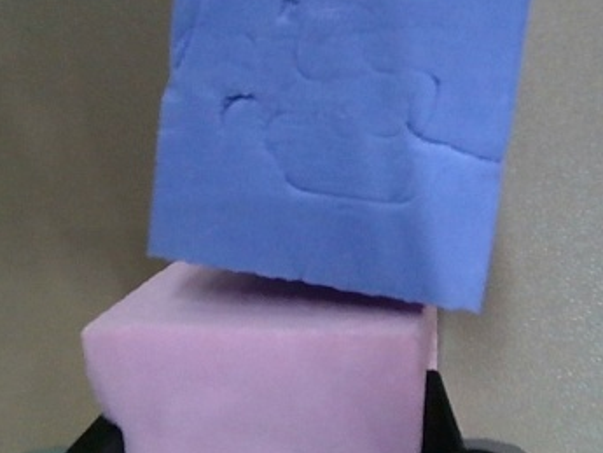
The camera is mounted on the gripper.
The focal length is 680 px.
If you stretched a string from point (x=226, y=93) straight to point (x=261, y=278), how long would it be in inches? The distance separating point (x=226, y=93) and point (x=261, y=278) is roughly 1.6 inches.
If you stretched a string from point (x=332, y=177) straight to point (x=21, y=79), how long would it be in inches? The distance separating point (x=332, y=177) and point (x=21, y=79) is roughly 4.5 inches.
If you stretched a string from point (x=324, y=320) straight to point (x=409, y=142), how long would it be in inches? The distance separating point (x=324, y=320) and point (x=409, y=142) is roughly 1.3 inches.
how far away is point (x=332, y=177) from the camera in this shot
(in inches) From the viewpoint of this photo, point (x=332, y=177) is 4.3 inches away.
